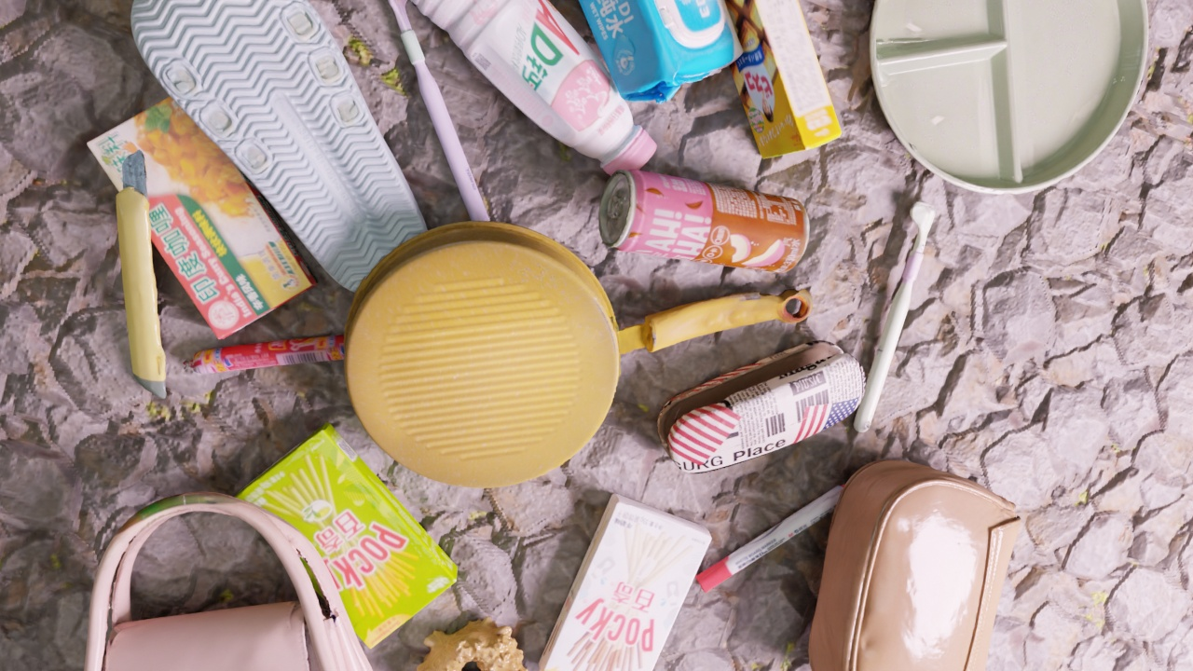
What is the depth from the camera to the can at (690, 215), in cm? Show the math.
Opposite edges: (599, 205), (807, 240)
True size across the view: about 15.2 cm
Size in the image = sqrt((807 - 599)^2 + (240 - 205)^2) = 211 px
Focal length: about 860 px
Distance = focal length * true size / size in the image = 860 * 15.2 / 211 = 62.0 cm
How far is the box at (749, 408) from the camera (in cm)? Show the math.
Opposite edges: (663, 444), (862, 367)
True size across the view: about 16.3 cm
Size in the image = sqrt((862 - 663)^2 + (444 - 367)^2) = 213 px
Distance = focal length * true size / size in the image = 860 * 16.3 / 213 = 65.8 cm
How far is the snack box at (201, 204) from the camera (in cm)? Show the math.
Opposite edges: (135, 115), (268, 312)
True size across the view: about 16.6 cm
Size in the image = sqrt((268 - 135)^2 + (312 - 115)^2) = 238 px
Distance = focal length * true size / size in the image = 860 * 16.6 / 238 = 60.0 cm
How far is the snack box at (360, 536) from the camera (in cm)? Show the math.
Opposite edges: (282, 457), (415, 614)
True size across the view: about 15.5 cm
Size in the image = sqrt((415 - 282)^2 + (614 - 457)^2) = 206 px
Distance = focal length * true size / size in the image = 860 * 15.5 / 206 = 64.7 cm
